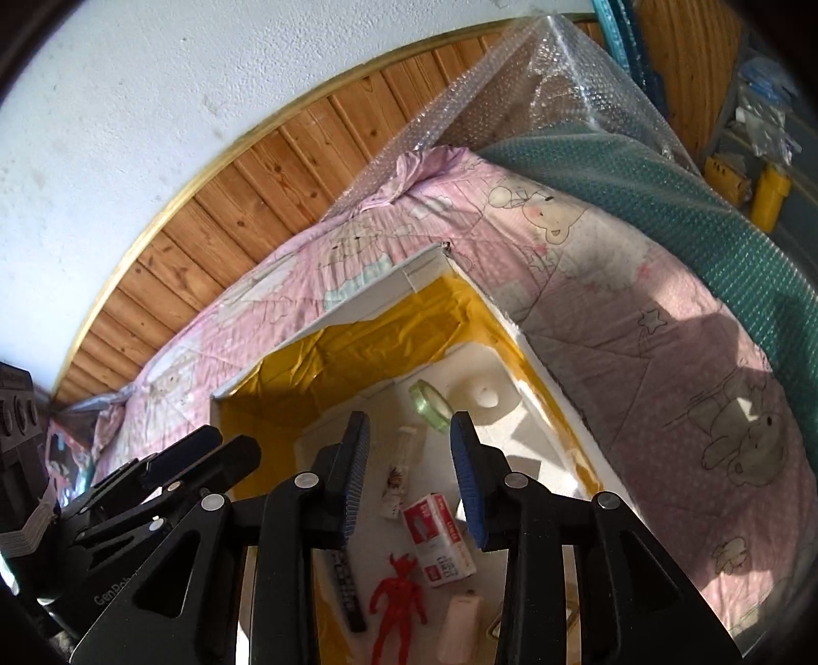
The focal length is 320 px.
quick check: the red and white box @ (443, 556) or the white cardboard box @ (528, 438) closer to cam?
red and white box
